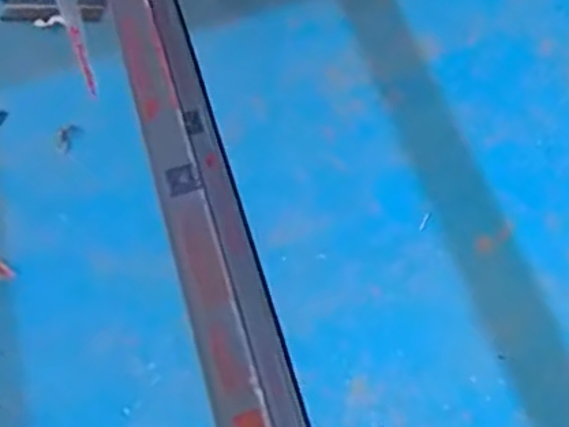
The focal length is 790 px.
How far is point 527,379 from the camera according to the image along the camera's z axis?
1.301 metres

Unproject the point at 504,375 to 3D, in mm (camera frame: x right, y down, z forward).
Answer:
(370, 272, 1312)

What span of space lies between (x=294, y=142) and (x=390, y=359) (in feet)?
1.524

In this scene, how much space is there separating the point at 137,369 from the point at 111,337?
7.5cm

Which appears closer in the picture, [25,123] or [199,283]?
[199,283]

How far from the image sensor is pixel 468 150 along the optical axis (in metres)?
1.523

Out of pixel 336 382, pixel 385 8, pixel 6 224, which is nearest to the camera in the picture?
pixel 336 382

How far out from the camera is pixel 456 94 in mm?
1596

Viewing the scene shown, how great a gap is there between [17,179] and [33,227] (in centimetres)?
10.0

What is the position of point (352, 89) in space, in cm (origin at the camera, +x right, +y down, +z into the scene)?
(14.3, -25.7, 161.8)

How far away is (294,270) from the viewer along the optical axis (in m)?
1.446

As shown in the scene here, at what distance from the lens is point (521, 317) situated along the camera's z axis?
1.352 metres

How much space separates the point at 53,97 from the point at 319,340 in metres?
0.713

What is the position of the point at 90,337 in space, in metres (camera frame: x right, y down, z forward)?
(-0.320, 0.207, 1.430)

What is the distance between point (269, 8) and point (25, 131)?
569 mm

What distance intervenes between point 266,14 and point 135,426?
0.896 metres

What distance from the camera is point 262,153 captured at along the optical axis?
5.070 ft

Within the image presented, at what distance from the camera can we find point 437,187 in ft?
4.879

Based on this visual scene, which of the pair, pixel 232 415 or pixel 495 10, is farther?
pixel 495 10

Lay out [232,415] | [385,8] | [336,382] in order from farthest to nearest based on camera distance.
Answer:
1. [385,8]
2. [336,382]
3. [232,415]

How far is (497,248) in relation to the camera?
55.87 inches

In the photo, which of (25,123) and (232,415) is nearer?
(232,415)

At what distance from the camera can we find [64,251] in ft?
4.979
